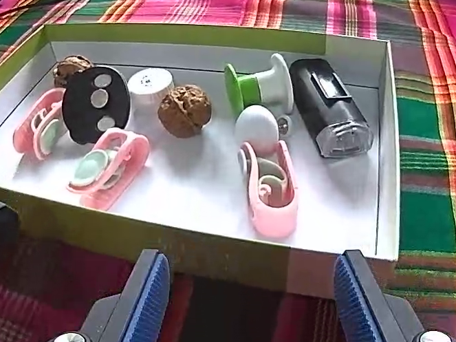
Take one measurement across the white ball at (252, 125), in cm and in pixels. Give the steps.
True span ≈ 2.3 cm
Opposite edges: (237, 118), (279, 139)
Apparent span = √((279 - 237)² + (139 - 118)²) = 47 px
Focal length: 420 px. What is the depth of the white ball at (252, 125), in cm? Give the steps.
Depth = focal length · true span / apparent span = 420 · 2.3 / 47 = 20.6 cm
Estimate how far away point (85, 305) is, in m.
0.164
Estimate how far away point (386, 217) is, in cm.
16.4
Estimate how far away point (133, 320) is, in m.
0.086
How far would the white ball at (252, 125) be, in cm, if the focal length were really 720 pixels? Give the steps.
Depth = focal length · true span / apparent span = 720 · 2.3 / 47 = 35.2 cm
